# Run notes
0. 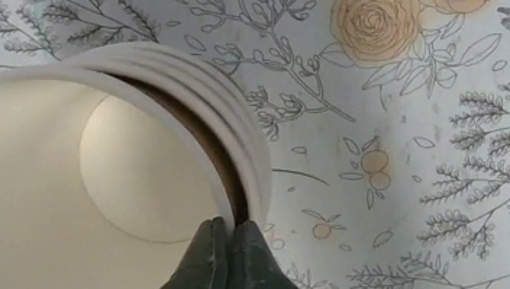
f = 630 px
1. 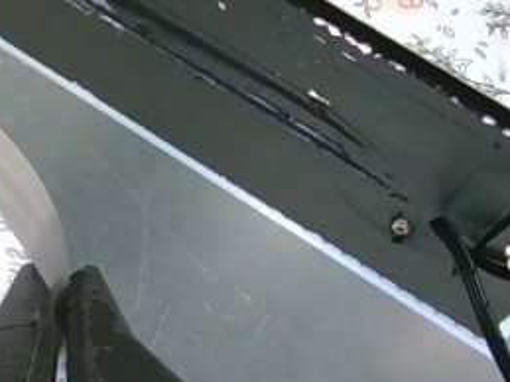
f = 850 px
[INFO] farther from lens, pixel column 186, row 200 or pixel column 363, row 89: pixel column 186, row 200
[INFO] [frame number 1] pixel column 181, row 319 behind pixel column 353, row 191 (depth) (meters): 0.151
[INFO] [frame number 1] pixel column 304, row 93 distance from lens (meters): 0.403
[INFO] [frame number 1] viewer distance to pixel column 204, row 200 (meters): 0.480
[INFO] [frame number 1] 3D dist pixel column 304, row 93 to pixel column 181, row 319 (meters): 0.231
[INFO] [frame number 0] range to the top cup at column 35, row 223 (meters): 0.192
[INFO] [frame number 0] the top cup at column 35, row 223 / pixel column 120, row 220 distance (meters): 0.034
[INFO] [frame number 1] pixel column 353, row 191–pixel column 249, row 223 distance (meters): 0.073
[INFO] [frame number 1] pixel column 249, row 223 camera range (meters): 0.478
